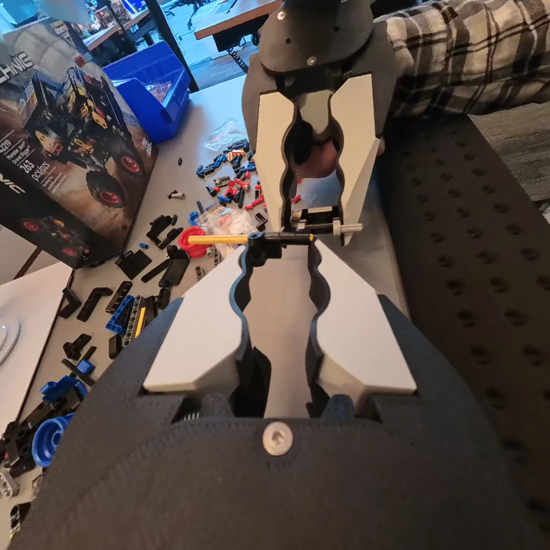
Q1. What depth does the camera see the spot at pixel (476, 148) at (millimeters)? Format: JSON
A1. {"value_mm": 212}

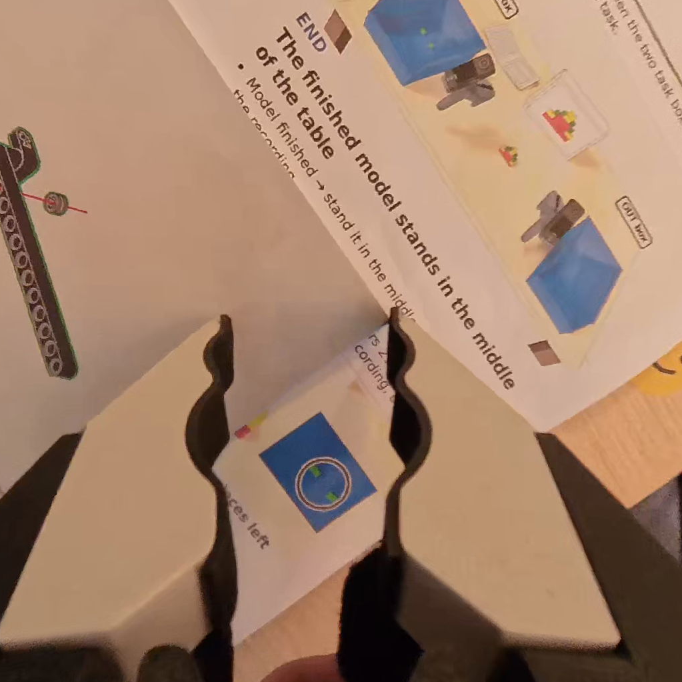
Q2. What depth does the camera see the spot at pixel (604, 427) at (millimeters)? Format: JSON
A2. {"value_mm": 167}

